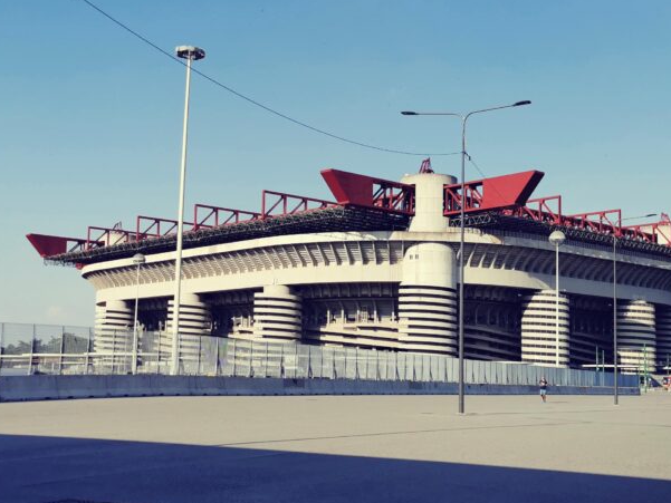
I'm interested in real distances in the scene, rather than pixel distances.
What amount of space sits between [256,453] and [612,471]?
5911 millimetres

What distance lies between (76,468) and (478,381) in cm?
6423

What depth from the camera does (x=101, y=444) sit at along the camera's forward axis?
55.2 ft

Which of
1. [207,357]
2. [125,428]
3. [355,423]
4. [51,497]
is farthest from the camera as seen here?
[207,357]

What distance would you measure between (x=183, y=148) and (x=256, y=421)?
24.1 m

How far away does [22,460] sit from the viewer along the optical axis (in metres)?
13.8

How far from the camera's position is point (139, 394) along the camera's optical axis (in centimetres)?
3802

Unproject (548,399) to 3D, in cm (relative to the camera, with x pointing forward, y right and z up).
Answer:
(5802, 1355, -944)

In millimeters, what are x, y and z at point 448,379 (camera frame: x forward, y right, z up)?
(77012, 9473, -10782)

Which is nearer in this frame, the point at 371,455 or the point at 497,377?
the point at 371,455

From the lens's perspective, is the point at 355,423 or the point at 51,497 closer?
the point at 51,497

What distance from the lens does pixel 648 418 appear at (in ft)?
111

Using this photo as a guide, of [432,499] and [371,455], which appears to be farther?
[371,455]

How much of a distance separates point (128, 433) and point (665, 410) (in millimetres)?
31995

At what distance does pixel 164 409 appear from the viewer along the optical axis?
98.1 ft

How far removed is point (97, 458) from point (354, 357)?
155ft

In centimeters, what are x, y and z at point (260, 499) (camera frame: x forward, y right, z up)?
(1017, -82, -272)

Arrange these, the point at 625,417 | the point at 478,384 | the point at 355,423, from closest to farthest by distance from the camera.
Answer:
the point at 355,423, the point at 625,417, the point at 478,384

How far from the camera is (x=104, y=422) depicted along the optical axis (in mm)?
23280

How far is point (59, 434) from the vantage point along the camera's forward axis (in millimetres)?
18862

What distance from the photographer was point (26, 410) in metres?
26.9

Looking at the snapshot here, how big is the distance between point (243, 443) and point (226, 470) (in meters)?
4.95

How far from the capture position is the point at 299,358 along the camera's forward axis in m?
55.4
